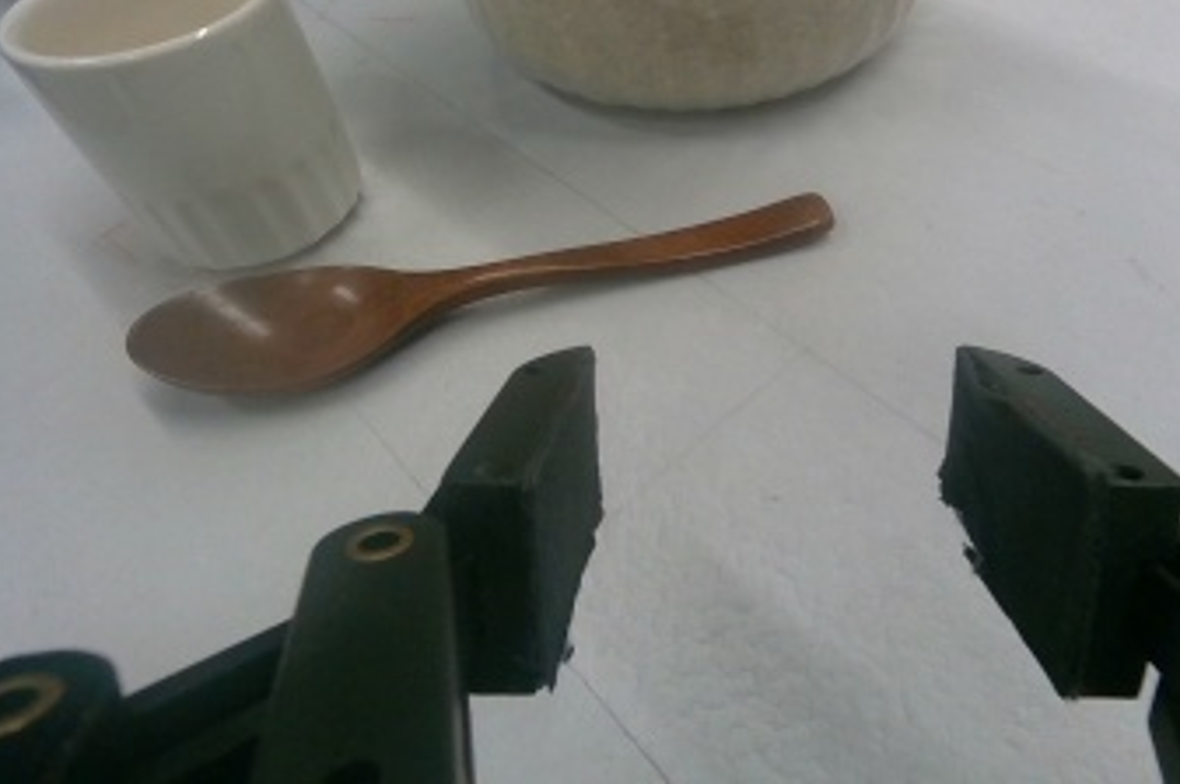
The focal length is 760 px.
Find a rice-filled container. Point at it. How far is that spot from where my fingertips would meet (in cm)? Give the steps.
Where the fingertips would meet: at (766, 407), depth ≈ 11.2 cm
Rice-filled container: at (674, 26), depth ≈ 21.9 cm
Forward = object depth − fingertip depth = 21.9 − 11.2 = 10.7 cm
Right of the fingertips ≈ -1.8 cm
Down from the fingertips ≈ -10.4 cm
Straight-line distance = √(forward² + right² + down²) = √(10.7² + (-1.8)² + (-10.4)²) = 15.0 cm
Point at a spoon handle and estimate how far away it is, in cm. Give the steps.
Position in the image: (772, 229)
Edge pixels: (415, 300), (830, 215)
Apparent span = √((830 − 415)² + (300 − 215)²) = 424 px
Actual span ≈ 11.7 cm
Distance = focal length × actual span ÷ apparent span = 760 × 11.7 ÷ 424 = 21.0 cm
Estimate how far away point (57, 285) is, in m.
0.224
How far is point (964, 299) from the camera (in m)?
0.205
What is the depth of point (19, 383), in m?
0.200
